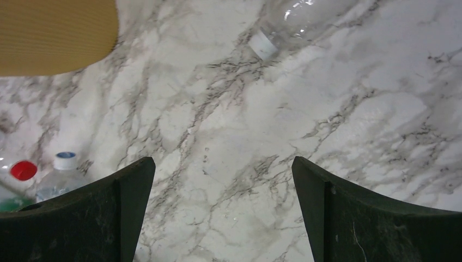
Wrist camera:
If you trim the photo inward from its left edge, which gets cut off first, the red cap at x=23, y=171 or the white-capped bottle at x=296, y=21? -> the red cap
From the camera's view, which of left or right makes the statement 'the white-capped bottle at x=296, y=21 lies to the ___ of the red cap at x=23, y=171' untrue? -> left
